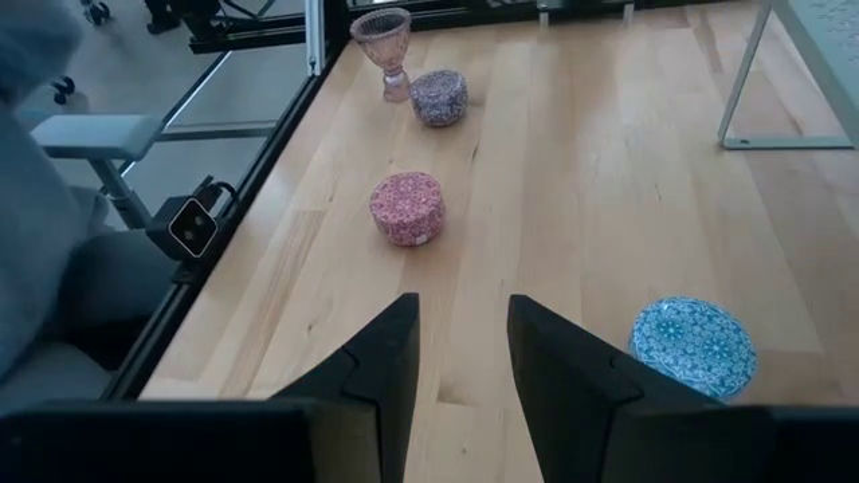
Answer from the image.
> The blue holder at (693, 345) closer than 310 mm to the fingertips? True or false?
True.
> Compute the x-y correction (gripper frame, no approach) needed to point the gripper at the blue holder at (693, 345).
Right 140 mm; down 86 mm.
